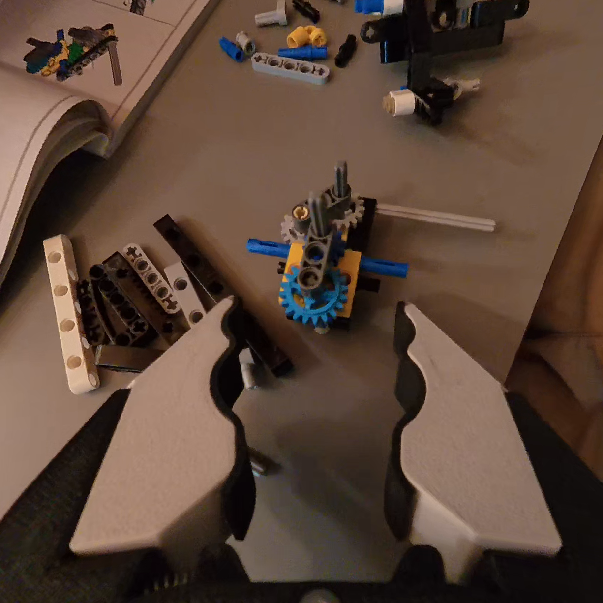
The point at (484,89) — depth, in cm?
Depth: 19.1cm.

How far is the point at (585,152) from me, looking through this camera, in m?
The depth is 0.173m.

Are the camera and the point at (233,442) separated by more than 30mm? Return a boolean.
true

